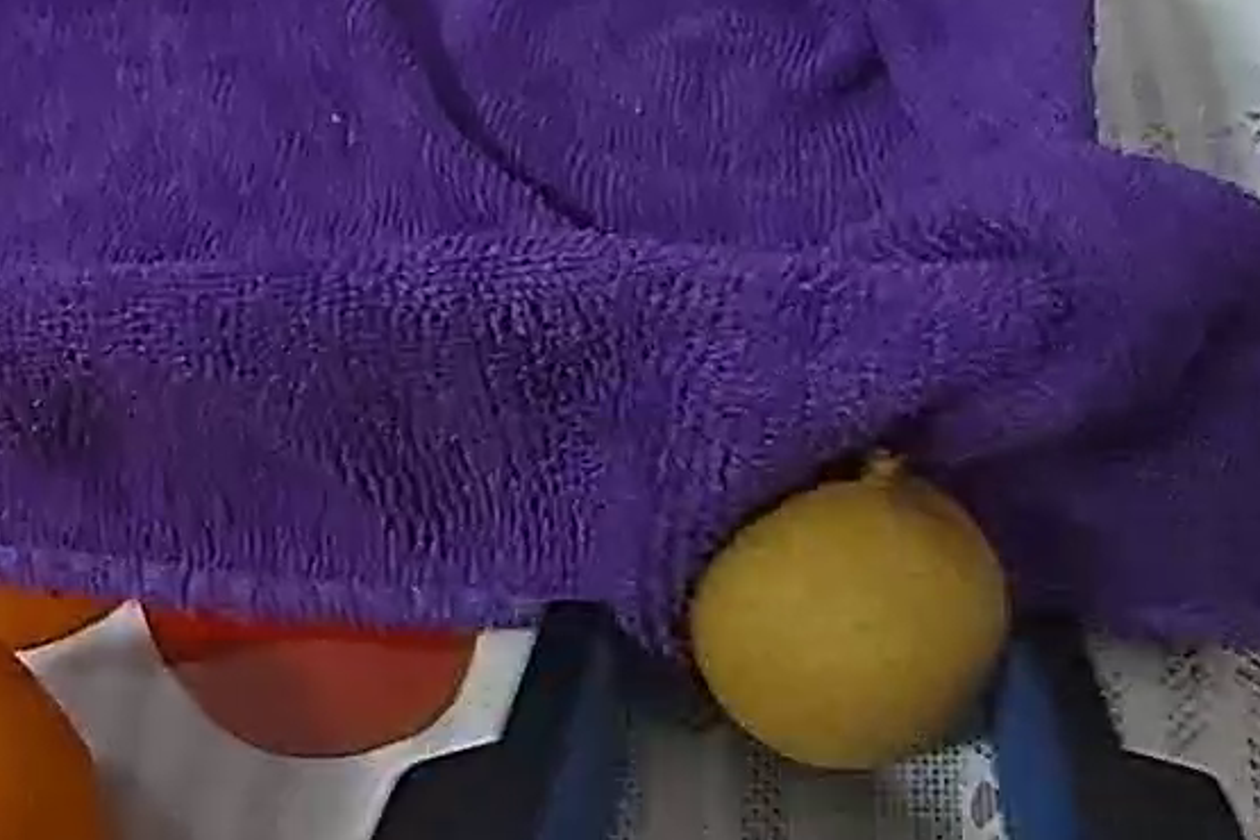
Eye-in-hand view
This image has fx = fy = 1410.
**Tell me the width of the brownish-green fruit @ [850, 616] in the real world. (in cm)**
2.5 centimetres.

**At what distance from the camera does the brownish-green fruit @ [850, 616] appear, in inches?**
4.2 inches.

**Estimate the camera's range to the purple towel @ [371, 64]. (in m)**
0.170 metres.

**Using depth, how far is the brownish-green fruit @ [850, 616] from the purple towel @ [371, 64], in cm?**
10.2 centimetres.

